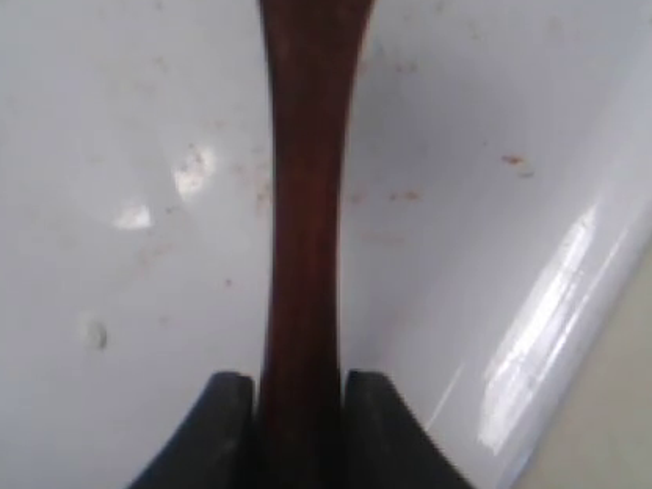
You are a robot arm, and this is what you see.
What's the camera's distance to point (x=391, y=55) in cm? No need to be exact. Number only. 14
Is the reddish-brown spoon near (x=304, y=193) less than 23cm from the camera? yes
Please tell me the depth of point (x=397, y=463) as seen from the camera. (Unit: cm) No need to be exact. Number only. 9
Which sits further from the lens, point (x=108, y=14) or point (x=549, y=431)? point (x=549, y=431)
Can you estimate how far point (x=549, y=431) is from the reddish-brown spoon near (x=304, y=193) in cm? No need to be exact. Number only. 11
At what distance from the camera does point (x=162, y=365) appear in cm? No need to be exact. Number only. 13
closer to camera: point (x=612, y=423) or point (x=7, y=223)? point (x=7, y=223)
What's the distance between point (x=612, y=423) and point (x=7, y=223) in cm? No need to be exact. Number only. 14
